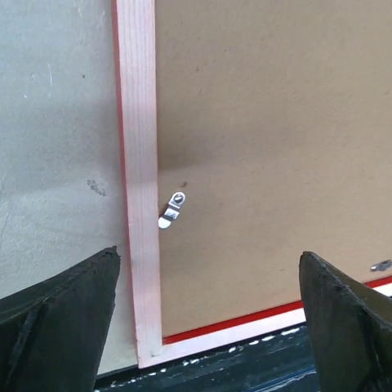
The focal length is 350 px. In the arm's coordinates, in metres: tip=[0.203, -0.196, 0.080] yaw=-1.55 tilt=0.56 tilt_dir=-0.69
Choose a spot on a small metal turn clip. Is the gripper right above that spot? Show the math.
Small metal turn clip: at (170, 211)
Going straight down, the gripper lands at: (169, 195)
Offset right in the image ≈ 0.000 m
Offset up in the image ≈ -0.011 m
Image right, in the arm's axes = (cos(yaw), sin(yaw)) = (cos(-1.55), sin(-1.55)) = (0.021, -1.000)
Image up, in the arm's axes = (-sin(yaw), cos(yaw)) = (1.000, 0.021)
Move = offset right × image right + offset up × image up = 0.000 × (0.021, -1.000) + (-0.011) × (1.000, 0.021) = (-0.011, 0.000) m
Goal = tip + move = (0.203, -0.196) + (-0.011, 0.000) = (0.192, -0.196) m
Distance to move = √((-0.011)² + 0.000²) = 0.011 m
Lined up (within 0.02 m)? 0.011 < 0.02, so yes
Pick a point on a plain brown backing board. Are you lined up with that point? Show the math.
Plain brown backing board: at (326, 122)
Going straight down, the gripper lands at: (169, 195)
Offset right in the image ≈ 0.107 m
Offset up in the image ≈ 0.035 m
Image right, in the arm's axes = (cos(yaw), sin(yaw)) = (cos(-1.55), sin(-1.55)) = (0.021, -1.000)
Image up, in the arm's axes = (-sin(yaw), cos(yaw)) = (1.000, 0.021)
Move = offset right × image right + offset up × image up = 0.107 × (0.021, -1.000) + 0.035 × (1.000, 0.021) = (0.037, -0.106) m
Goal = tip + move = (0.203, -0.196) + (0.037, -0.106) = (0.240, -0.302) m
Distance to move = √(0.037² + (-0.106)²) = 0.112 m
Lined up (within 0.02 m)? 0.112 ≥ 0.02, so no
